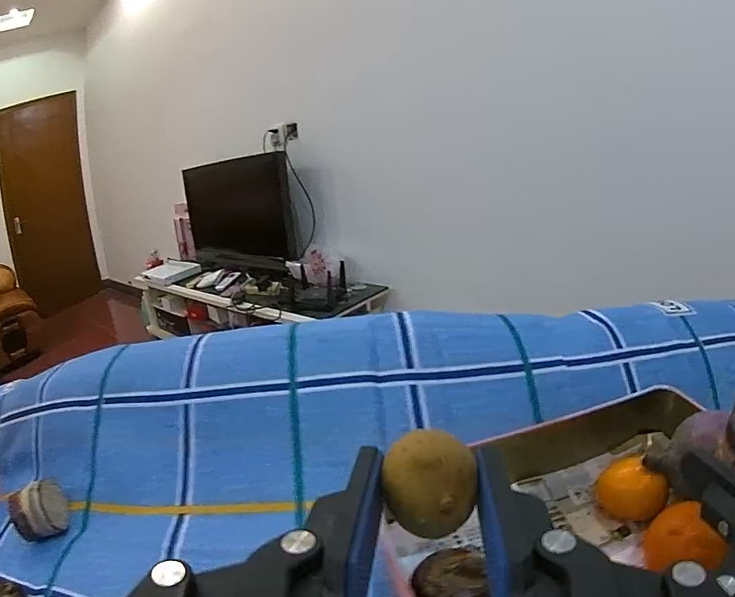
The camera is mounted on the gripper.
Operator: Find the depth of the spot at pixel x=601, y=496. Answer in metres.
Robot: Approximately 0.190 metres.
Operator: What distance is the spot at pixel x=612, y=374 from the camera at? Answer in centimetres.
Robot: Approximately 26.2 centimetres.
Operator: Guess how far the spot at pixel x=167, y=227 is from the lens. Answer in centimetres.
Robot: Approximately 263.4 centimetres.
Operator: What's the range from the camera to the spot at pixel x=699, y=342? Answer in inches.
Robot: Approximately 10.5 inches.
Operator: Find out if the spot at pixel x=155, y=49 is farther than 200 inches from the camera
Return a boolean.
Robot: False
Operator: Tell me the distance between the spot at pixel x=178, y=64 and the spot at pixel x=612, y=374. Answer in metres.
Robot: Approximately 2.671 metres.
